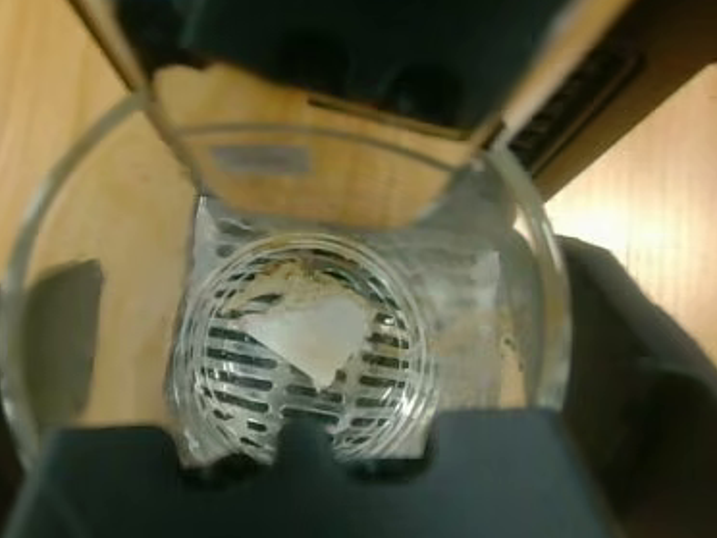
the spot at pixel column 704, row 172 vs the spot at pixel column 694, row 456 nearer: the spot at pixel column 694, row 456
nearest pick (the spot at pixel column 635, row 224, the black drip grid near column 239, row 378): the black drip grid near column 239, row 378
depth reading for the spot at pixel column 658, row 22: 7.0 cm
